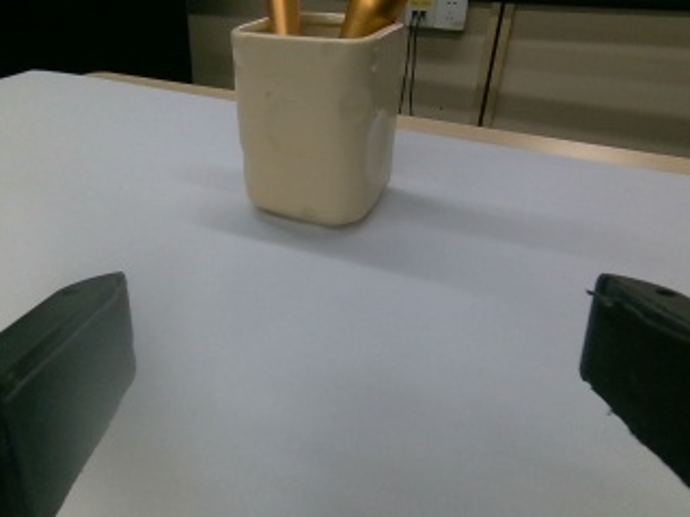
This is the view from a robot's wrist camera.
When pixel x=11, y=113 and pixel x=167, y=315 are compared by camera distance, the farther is pixel x=11, y=113.
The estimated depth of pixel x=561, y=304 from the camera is 237 millimeters.
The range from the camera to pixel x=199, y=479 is 155 millimeters.
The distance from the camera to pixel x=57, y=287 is 236 millimeters.
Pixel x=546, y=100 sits 1390 millimeters from the camera.
